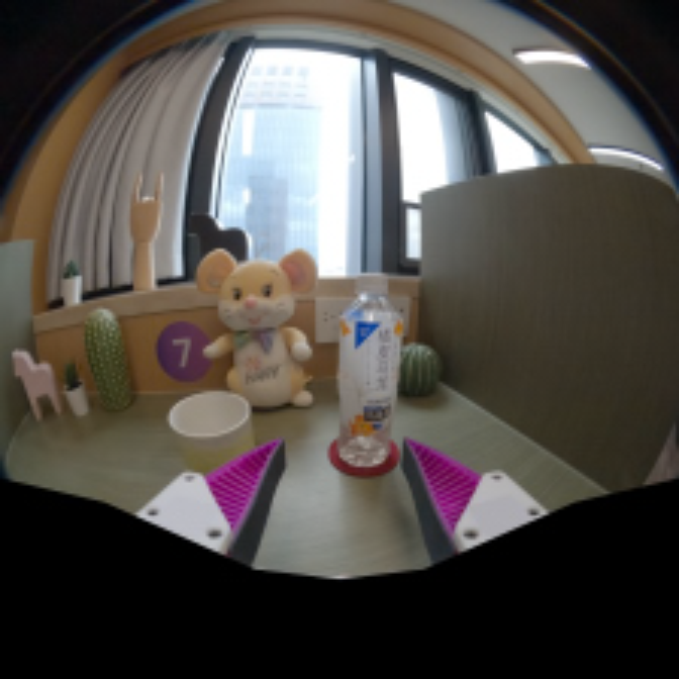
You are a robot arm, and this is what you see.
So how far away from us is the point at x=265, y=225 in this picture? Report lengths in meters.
The depth is 1.001 m.
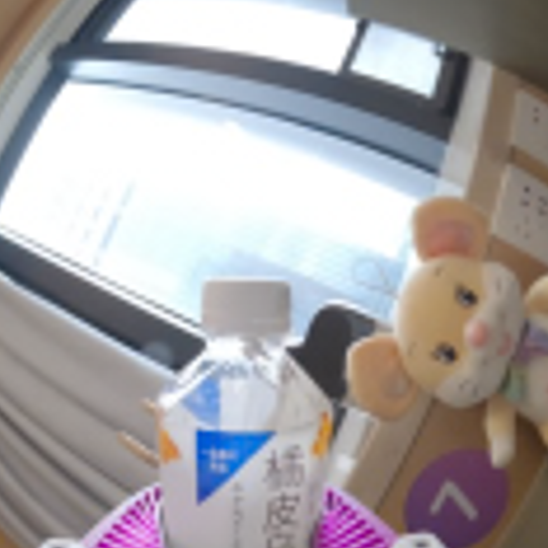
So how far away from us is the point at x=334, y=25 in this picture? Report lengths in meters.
The depth is 1.137 m.
